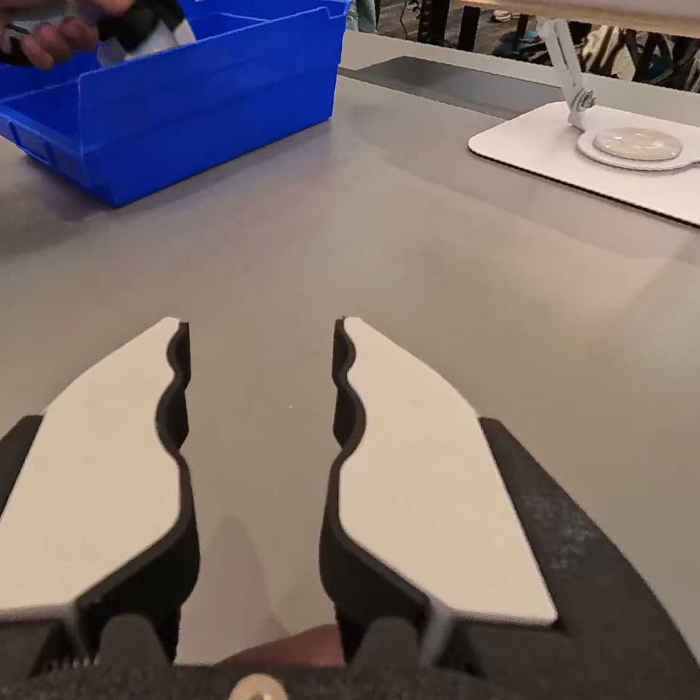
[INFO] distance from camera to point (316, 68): 48.5 cm.
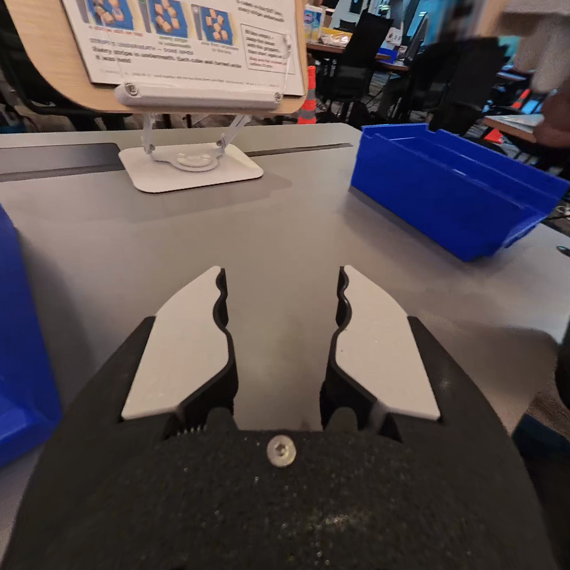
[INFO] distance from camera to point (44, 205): 31.4 cm.
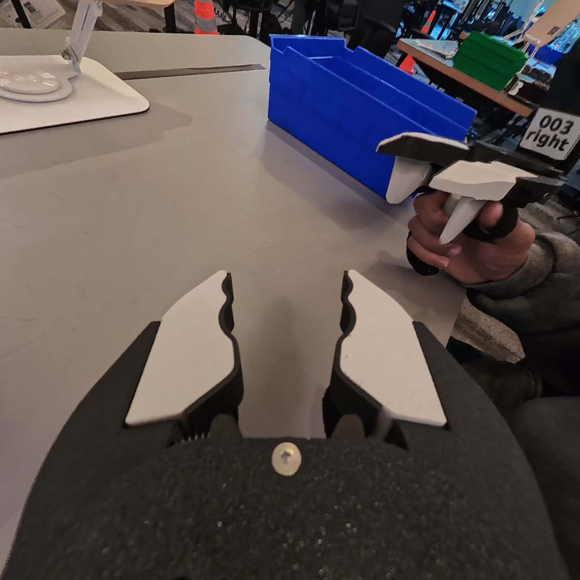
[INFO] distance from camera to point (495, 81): 116.3 cm.
